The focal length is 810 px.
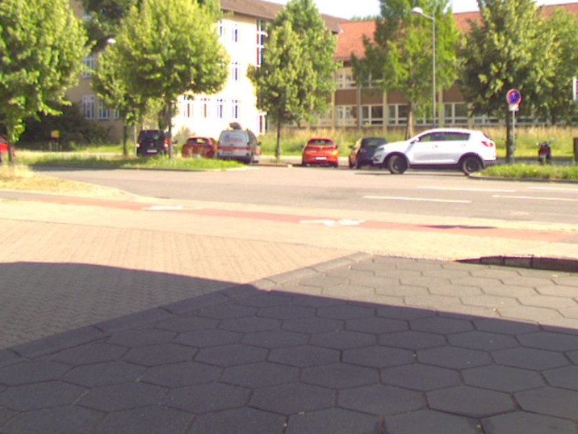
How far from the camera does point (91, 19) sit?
58.3m

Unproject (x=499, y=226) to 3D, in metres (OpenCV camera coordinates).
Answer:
(3.57, 0.14, 13.71)

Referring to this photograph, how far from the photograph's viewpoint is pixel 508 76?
32329 millimetres

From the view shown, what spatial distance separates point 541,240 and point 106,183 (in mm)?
18667

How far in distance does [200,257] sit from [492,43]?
971 inches

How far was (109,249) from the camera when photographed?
1012cm

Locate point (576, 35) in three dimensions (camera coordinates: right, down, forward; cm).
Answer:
(1871, -1146, 5135)

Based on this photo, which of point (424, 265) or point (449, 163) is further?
point (449, 163)

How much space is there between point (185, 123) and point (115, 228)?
5942 cm

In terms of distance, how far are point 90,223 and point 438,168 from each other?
17.9 meters

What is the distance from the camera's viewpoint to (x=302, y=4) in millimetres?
65514

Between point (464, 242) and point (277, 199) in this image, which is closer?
point (464, 242)

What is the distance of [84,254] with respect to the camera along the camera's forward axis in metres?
9.91

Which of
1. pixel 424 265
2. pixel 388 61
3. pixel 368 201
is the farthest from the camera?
pixel 388 61

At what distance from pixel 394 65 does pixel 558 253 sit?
43.9 metres

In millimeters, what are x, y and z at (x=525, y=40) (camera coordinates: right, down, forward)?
(10181, -7362, 33921)

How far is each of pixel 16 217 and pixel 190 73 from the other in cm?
1852

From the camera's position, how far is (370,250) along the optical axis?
31.8 feet

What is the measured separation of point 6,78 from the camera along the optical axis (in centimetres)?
2604

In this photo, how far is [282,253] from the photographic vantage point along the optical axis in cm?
960

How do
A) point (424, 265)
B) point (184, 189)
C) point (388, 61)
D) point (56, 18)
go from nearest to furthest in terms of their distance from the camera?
point (424, 265)
point (184, 189)
point (56, 18)
point (388, 61)

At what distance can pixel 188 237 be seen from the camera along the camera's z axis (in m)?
11.3

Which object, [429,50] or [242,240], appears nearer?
[242,240]
